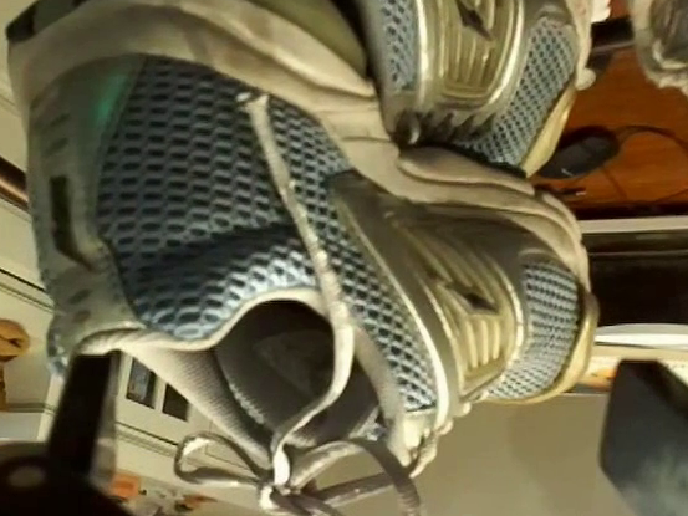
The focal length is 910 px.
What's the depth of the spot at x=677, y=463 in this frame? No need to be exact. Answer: approximately 15 centimeters
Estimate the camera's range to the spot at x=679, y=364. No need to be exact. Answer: approximately 121 centimeters
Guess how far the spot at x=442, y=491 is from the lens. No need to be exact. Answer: approximately 259 centimeters
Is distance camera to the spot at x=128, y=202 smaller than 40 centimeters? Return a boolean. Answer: true
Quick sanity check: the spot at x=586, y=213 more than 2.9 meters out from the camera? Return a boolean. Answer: false
